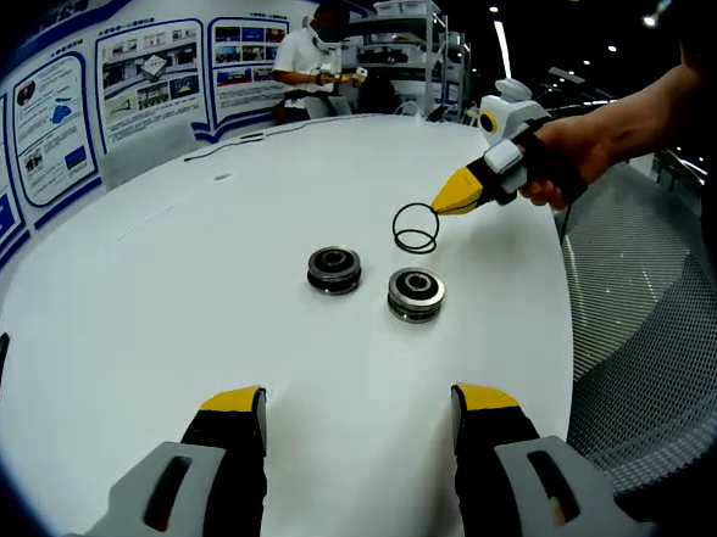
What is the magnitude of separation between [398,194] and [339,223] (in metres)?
0.120

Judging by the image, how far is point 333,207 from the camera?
0.323 meters

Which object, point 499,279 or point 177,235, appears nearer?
point 499,279

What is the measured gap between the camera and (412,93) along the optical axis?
2193mm

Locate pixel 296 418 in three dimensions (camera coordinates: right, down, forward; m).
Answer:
(-0.034, 0.083, 0.123)

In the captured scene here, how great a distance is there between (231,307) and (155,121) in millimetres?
2186

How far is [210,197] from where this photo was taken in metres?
0.375

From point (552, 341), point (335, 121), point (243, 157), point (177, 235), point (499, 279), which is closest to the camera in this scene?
point (552, 341)

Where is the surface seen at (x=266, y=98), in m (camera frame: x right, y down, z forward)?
(-0.934, -1.748, 2.101)

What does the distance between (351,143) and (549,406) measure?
714 millimetres

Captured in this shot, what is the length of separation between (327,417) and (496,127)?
0.304 meters

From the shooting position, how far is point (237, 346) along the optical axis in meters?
0.159

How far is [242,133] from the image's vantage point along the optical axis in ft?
6.901

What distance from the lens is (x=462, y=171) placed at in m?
0.202

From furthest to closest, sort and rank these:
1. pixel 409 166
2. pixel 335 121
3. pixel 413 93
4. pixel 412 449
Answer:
pixel 413 93
pixel 335 121
pixel 409 166
pixel 412 449

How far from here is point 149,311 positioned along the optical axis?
17.7 cm

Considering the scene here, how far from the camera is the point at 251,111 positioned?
2048 millimetres

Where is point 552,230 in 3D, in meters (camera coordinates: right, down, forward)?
(0.284, -0.055, 0.296)

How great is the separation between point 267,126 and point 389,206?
8.604 ft

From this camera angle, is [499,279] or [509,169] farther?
[499,279]

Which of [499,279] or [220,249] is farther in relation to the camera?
[220,249]

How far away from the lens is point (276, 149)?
2.085ft

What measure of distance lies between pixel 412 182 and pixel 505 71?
6304 millimetres
